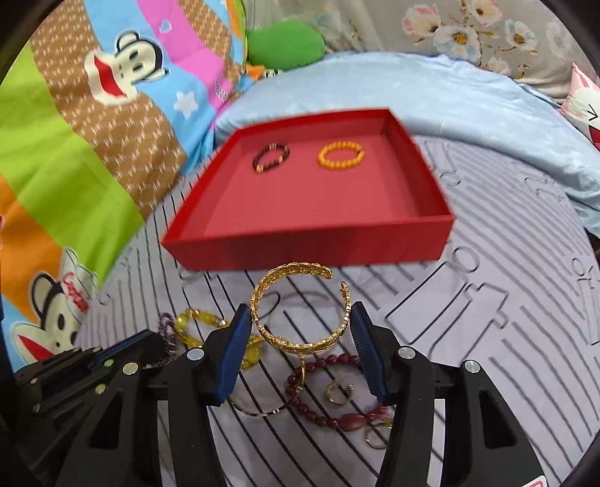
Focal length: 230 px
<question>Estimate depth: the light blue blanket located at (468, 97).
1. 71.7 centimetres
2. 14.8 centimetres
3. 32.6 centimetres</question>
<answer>3</answer>
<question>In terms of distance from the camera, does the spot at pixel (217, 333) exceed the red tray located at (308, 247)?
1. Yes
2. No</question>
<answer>2</answer>
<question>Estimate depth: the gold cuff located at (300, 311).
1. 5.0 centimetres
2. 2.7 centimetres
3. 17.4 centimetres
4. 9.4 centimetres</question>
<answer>3</answer>
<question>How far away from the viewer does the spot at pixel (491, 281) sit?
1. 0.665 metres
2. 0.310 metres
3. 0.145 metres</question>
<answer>3</answer>
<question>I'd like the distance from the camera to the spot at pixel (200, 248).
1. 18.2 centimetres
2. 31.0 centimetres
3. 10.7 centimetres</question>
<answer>1</answer>
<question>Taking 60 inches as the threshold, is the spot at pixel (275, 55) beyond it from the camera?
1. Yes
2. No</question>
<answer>2</answer>
